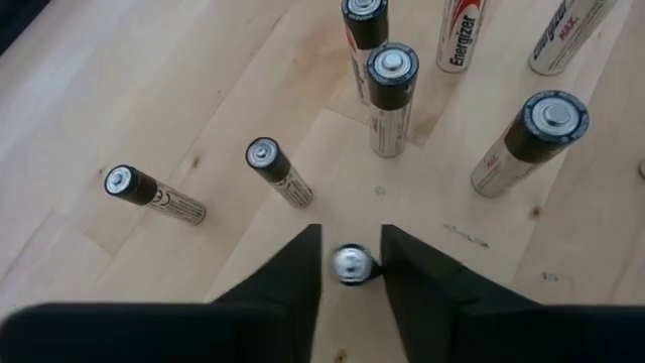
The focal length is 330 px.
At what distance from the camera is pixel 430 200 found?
0.12m

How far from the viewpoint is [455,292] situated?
63 millimetres

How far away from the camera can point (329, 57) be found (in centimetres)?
15.8

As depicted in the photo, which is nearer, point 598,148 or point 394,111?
point 394,111

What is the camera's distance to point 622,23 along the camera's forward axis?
0.14 meters

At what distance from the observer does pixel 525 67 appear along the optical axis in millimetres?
137

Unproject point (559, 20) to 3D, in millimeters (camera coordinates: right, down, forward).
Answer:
(81, -56, 111)

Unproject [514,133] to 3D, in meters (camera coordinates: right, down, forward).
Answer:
(0.049, -0.013, 0.083)

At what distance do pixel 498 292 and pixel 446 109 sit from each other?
9.2 centimetres

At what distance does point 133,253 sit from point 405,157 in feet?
0.41

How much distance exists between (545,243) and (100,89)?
0.740 ft

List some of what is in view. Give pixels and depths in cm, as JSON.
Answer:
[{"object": "tabletop", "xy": [151, 91], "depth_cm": 17.2}]

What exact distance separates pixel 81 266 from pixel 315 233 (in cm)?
11.8

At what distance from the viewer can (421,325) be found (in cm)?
7.4

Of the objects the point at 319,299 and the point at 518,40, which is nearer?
the point at 319,299

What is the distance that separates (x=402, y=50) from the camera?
0.296 feet

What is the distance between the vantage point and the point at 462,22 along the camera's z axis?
11.4 centimetres
